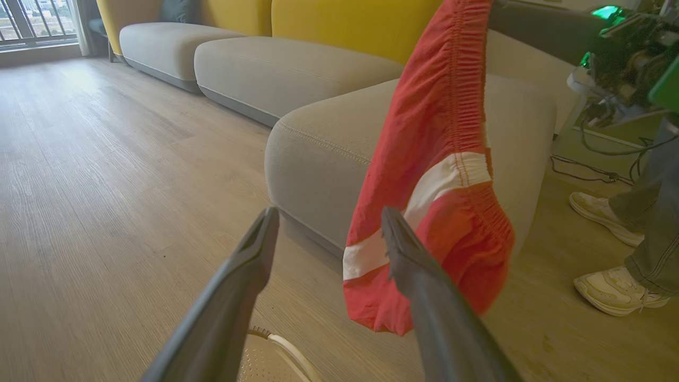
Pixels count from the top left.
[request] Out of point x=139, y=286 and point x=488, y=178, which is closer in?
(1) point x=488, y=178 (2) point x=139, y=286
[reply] 1
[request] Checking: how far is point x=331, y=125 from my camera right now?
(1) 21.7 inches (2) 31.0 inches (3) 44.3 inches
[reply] 1
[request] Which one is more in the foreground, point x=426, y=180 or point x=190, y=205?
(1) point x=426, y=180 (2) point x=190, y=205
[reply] 1
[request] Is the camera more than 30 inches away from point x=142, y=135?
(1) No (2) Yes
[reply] 2
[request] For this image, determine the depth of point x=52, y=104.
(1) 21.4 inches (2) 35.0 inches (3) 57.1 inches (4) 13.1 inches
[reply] 3
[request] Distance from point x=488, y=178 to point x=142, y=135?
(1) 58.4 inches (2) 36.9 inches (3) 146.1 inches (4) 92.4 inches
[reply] 1
